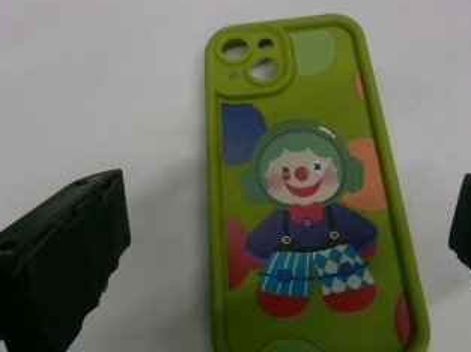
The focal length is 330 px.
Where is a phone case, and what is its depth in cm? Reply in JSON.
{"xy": [315, 283], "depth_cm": 11.8}
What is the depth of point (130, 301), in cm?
13.0
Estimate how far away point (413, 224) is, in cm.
13.1
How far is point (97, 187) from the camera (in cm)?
7.7
